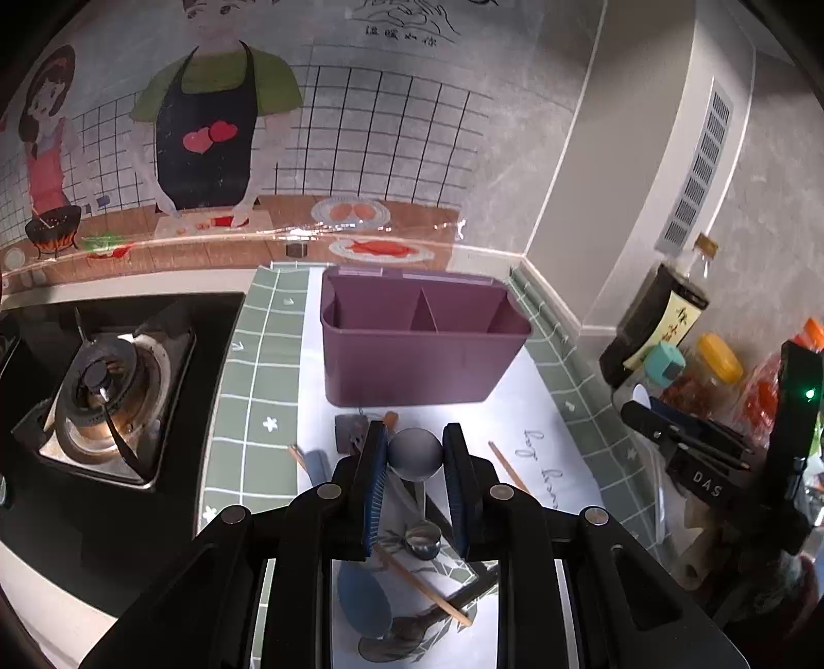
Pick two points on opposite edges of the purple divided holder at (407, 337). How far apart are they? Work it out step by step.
True size ~ 13.3 cm
Edge pixels: (426, 271), (426, 404)
Size in pixels = 404 - 271 = 133 px
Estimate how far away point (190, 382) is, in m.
0.273
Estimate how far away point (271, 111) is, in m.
0.300
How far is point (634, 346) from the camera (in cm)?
37.5
